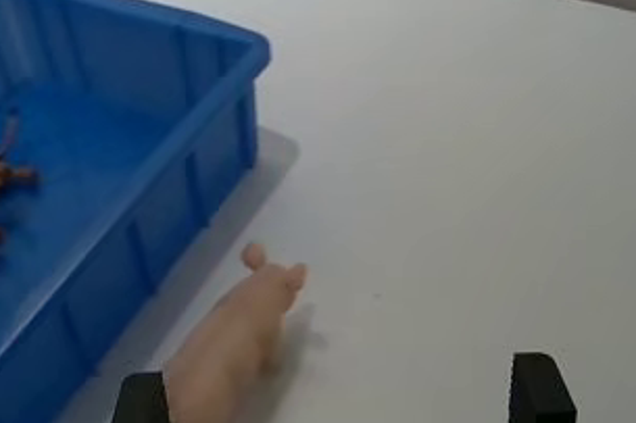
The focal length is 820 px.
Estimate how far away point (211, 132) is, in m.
0.39
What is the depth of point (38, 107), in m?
0.48
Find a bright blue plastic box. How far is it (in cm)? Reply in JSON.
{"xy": [30, 32], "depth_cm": 47.0}
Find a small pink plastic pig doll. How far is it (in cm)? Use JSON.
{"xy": [219, 363], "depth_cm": 30.2}
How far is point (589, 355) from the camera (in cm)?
35.8
